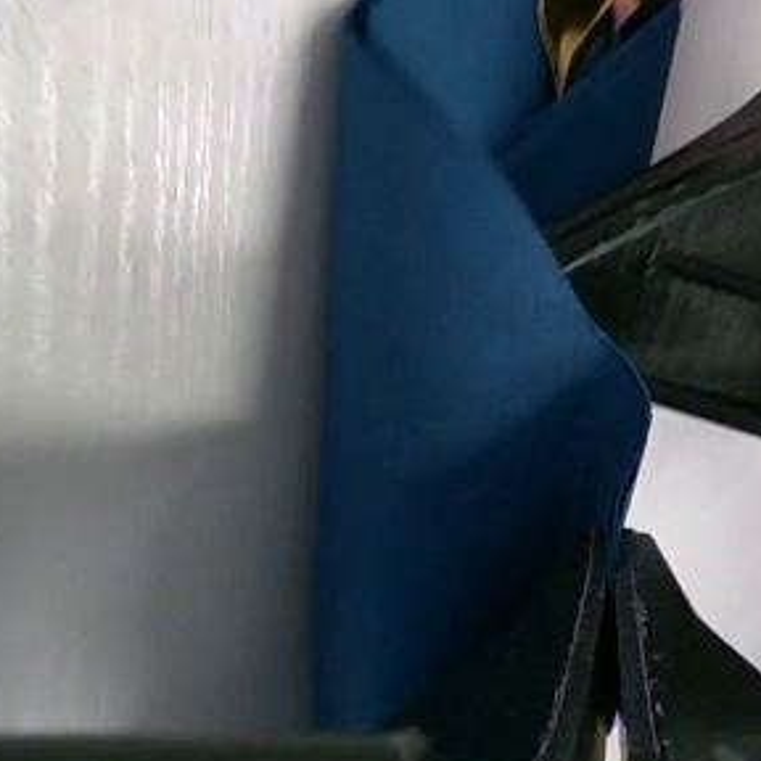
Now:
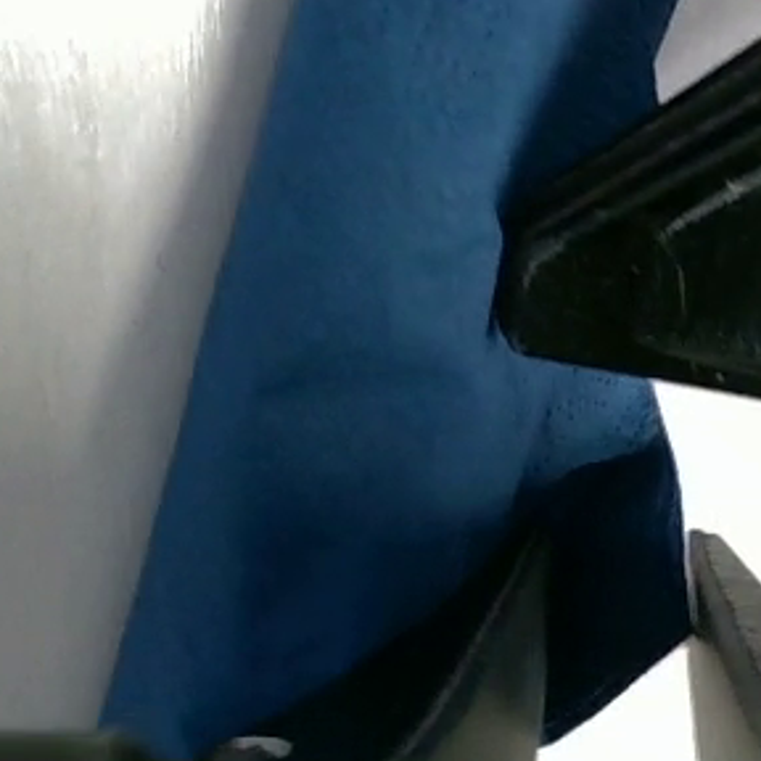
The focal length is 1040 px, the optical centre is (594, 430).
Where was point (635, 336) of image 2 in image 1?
moved
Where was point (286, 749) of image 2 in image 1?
on the gripper
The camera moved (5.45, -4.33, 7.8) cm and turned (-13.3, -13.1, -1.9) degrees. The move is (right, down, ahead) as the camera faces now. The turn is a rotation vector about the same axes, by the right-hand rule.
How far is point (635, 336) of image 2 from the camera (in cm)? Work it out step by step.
Match in image 1: it moved, so can't triangulate
Depth by eye ≈ 10.5 cm
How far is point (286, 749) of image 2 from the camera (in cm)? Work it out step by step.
Match in image 1: it moves with the camera, so can't triangulate
Depth by eye ≈ 7.5 cm
